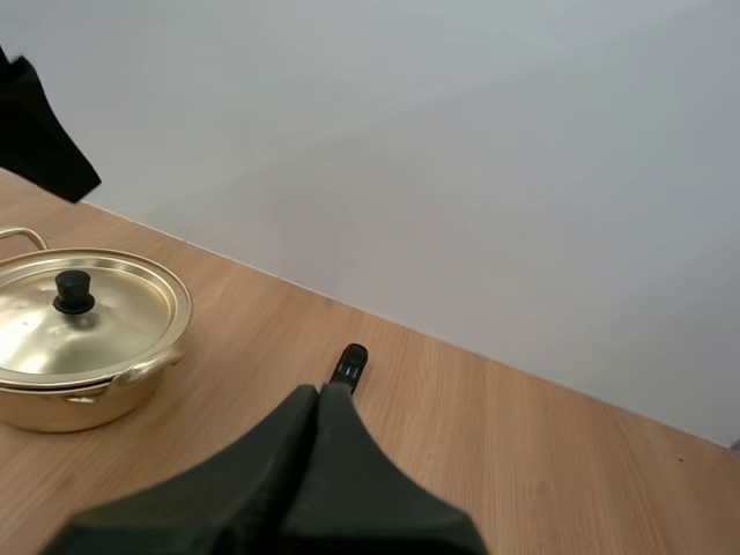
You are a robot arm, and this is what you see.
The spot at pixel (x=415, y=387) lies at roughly 49.0 centimetres from the camera.
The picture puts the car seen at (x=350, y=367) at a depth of 46.0 centimetres.
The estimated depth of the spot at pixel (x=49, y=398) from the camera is 29.9 centimetres.
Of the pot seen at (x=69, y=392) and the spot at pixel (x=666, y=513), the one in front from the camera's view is the pot seen at (x=69, y=392).
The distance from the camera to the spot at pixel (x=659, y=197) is 43.5 centimetres.
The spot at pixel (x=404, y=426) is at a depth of 44.1 centimetres.
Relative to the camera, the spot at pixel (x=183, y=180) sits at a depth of 54.8 centimetres.
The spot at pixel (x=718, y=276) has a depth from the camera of 46.0 centimetres.
